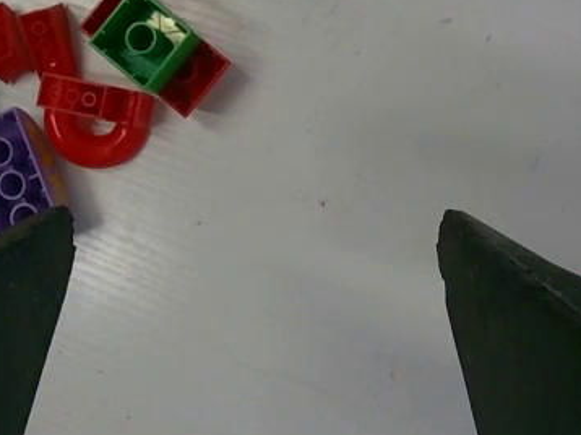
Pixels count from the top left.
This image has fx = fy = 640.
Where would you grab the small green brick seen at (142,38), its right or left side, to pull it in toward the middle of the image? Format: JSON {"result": "right"}
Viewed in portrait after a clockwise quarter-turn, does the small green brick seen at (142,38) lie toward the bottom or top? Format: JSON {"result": "top"}
